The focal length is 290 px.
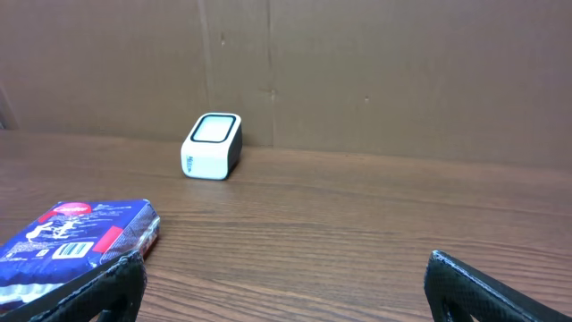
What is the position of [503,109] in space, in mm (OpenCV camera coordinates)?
(407, -93, 530)

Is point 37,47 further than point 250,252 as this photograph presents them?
Yes

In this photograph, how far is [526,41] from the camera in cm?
48.2

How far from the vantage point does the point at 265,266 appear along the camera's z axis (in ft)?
1.11

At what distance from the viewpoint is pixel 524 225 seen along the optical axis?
395 mm

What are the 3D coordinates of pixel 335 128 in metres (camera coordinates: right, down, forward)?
(0.110, -0.067, 0.614)

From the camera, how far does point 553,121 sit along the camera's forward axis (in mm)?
520

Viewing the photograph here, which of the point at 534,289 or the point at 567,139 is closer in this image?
the point at 534,289

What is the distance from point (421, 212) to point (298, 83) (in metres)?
0.33

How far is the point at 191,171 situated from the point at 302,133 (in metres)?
0.25

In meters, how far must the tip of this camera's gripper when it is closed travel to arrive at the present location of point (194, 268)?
0.28

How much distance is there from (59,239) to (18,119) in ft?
2.48

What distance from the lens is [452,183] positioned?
0.50 meters

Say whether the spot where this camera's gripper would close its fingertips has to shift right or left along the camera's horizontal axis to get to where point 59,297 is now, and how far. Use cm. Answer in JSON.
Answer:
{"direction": "left", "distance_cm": 4.9}

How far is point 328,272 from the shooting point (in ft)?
1.08

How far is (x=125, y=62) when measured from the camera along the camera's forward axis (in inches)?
26.09

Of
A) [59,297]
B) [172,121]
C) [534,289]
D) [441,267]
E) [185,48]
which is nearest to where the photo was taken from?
[59,297]

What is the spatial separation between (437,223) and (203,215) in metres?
0.34

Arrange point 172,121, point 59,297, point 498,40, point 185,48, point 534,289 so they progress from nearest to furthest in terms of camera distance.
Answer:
point 59,297, point 534,289, point 498,40, point 185,48, point 172,121

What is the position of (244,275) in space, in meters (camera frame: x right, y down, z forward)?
(-0.044, 0.130, 0.326)

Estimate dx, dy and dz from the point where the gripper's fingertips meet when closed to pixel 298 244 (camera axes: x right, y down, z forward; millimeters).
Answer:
(20, 73, 275)

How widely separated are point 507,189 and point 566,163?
17.6cm

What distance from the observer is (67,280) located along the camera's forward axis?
0.27 meters

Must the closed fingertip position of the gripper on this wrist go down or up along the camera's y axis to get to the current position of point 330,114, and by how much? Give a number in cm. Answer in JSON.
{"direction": "up", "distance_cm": 13.0}

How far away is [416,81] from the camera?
0.54 meters

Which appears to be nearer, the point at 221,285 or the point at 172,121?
the point at 221,285

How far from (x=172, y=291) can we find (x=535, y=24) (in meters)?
0.66
